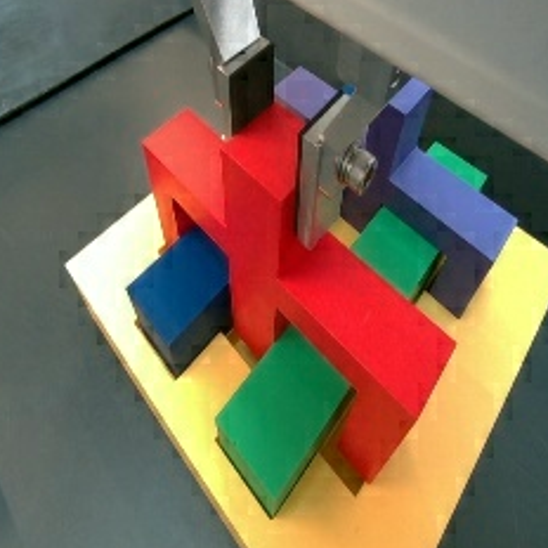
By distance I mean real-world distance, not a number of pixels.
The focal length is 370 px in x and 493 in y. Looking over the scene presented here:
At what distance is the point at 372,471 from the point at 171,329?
10.6cm

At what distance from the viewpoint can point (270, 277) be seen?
0.479 ft

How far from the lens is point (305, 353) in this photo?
0.574ft

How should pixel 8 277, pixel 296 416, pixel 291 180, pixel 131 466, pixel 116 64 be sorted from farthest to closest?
pixel 116 64
pixel 8 277
pixel 131 466
pixel 296 416
pixel 291 180

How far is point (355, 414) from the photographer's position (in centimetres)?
15.0

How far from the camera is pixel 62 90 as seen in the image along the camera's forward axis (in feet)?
1.31

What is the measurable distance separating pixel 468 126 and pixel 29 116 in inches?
17.01

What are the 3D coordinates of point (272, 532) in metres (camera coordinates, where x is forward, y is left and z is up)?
(0.168, 0.001, -0.088)

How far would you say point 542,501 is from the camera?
0.753 ft

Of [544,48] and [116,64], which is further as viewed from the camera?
[116,64]

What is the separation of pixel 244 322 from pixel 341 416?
6.0cm

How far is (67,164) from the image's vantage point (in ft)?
1.14

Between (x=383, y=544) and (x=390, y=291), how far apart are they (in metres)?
0.09

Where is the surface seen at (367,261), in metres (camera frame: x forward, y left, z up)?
(0.205, -0.051, 0.005)

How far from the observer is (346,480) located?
0.641 ft

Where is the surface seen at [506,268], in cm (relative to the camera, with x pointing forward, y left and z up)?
(24.0, -14.9, 0.3)

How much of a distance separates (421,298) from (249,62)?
0.523 ft

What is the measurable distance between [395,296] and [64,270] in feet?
0.86

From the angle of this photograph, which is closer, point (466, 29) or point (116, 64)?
point (466, 29)

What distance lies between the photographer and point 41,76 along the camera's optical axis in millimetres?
384

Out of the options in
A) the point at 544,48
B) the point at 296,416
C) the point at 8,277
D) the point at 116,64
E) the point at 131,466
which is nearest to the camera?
the point at 544,48

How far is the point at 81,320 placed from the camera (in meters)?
0.27

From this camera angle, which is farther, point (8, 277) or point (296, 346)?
point (8, 277)
